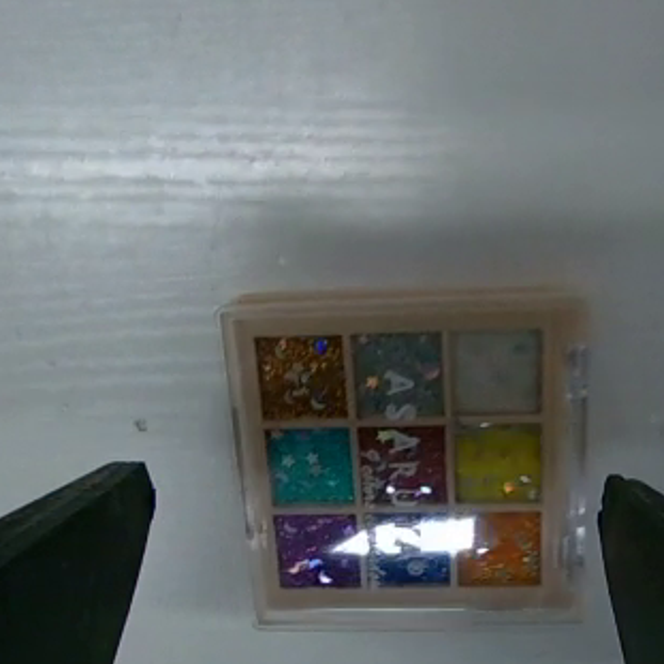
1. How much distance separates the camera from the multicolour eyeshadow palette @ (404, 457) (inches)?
The multicolour eyeshadow palette @ (404, 457) sits 6.7 inches from the camera.
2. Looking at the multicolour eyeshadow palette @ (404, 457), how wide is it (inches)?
The multicolour eyeshadow palette @ (404, 457) has a width of 2.8 inches.
